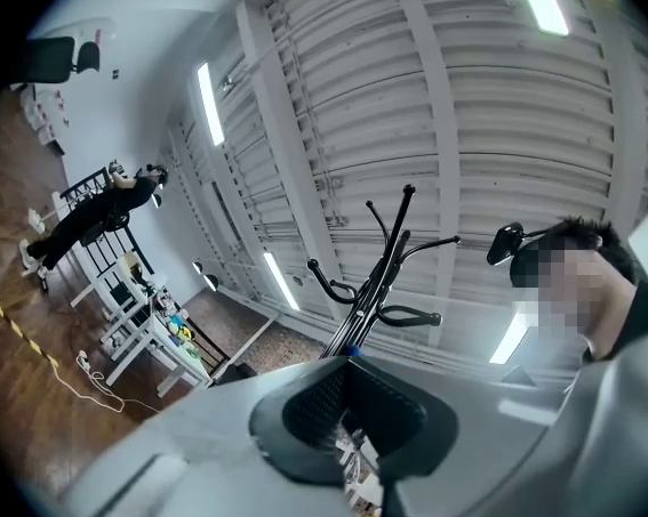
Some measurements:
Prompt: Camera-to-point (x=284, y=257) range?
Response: about 3.55 m

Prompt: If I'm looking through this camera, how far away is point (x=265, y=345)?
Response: about 3.63 m

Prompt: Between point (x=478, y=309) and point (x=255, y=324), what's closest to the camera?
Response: point (x=478, y=309)

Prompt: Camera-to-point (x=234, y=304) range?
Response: about 5.42 m

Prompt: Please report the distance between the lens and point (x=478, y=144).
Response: about 0.97 m

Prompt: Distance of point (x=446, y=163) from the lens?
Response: about 1.05 m

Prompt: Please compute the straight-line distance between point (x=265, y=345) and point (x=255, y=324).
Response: about 0.88 m

